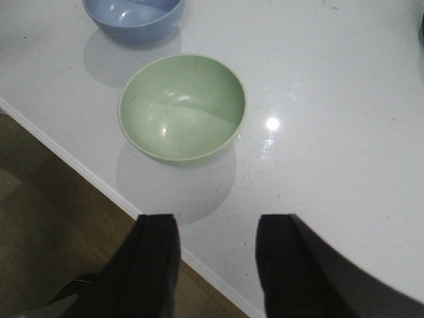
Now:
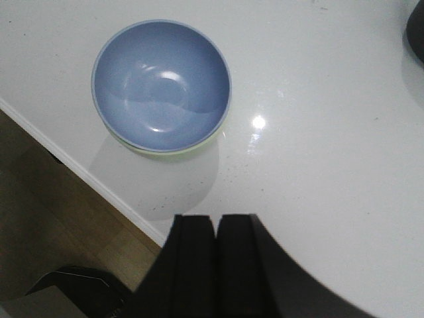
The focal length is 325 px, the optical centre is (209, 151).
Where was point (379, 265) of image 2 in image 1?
[403, 271]
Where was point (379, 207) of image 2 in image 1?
[401, 210]
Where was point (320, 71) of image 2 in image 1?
[333, 73]
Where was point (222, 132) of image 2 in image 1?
[237, 138]
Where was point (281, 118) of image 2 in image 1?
[295, 122]
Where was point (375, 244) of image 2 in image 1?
[398, 248]
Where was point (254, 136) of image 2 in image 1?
[268, 141]
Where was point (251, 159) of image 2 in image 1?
[266, 165]
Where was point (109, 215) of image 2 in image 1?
[127, 222]
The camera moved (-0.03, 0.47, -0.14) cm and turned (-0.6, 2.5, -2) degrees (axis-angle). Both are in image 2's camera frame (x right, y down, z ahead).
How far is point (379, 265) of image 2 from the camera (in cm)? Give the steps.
Same point in image 1: (403, 271)
Lens distortion: small
Corrected for the turn = (403, 271) rotated by (0.6, -2.5, 2) degrees = (379, 271)
Disparity in y = 271 - 265 = 6 px, too small to triangulate
Depth by eye ≈ 31.9 cm
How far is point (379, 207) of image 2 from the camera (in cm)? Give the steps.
Same point in image 1: (401, 210)
Lens distortion: small
Corrected for the turn = (401, 210) rotated by (0.6, -2.5, 2) degrees = (380, 211)
Disparity in y = 211 - 207 = 4 px, too small to triangulate
Depth by eye ≈ 34.5 cm
